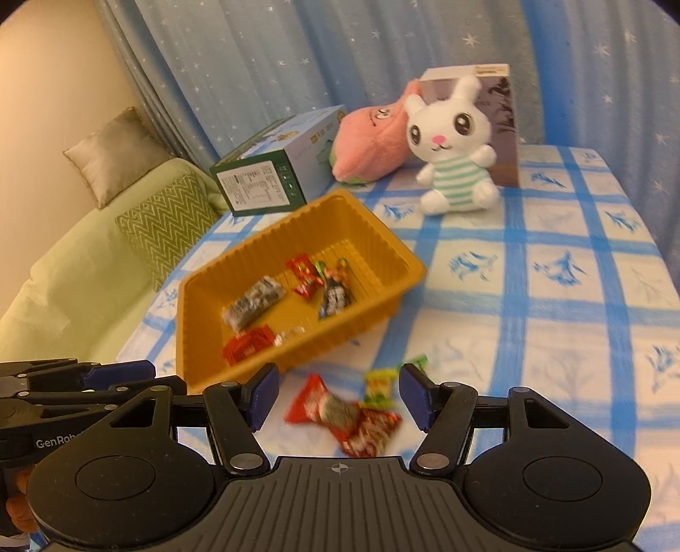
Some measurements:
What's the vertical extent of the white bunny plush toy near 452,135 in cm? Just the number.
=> 16.5
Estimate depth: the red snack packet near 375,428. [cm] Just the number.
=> 25.1
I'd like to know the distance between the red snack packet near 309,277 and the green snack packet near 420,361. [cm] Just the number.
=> 17.8
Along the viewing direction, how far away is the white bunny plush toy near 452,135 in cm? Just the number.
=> 34.7
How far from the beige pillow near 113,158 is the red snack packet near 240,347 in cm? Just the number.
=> 135.1
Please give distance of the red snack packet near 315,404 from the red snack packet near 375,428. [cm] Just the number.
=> 5.5
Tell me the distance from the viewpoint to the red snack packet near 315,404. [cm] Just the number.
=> 25.6
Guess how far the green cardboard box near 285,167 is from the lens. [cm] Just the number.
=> 50.7
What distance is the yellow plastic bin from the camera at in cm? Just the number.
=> 43.8
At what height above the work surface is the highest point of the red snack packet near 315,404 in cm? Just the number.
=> 3.8
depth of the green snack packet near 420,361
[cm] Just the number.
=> 28.1
